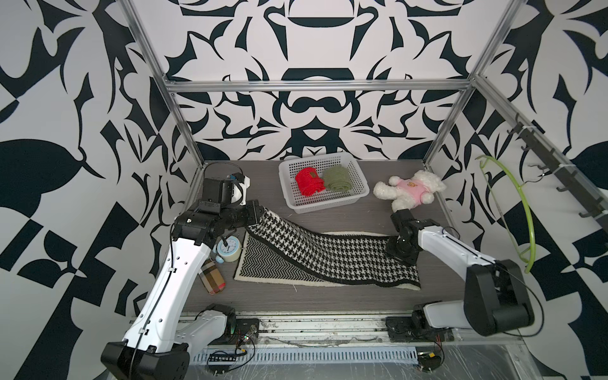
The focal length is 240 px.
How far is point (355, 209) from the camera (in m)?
1.040
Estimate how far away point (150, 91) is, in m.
0.876
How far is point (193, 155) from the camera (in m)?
1.176
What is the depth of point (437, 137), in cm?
114.4
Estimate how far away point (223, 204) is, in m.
0.548
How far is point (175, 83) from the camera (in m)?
0.927
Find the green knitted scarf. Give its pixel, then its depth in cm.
(337, 178), 106.1 cm
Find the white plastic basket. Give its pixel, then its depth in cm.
(327, 198), 107.7 cm
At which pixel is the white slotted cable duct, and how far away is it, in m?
(378, 354), 0.723 m
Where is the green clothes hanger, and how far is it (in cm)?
(522, 253), 68.3 cm
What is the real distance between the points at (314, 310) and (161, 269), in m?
0.609
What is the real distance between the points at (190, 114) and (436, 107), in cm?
107.0
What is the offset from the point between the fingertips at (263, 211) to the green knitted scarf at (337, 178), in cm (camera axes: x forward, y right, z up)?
33.1, 27.1, 11.1
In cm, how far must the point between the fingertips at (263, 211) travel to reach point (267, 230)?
6.6
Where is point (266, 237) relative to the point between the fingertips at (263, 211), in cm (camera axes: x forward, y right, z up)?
3.2, 0.6, -8.6
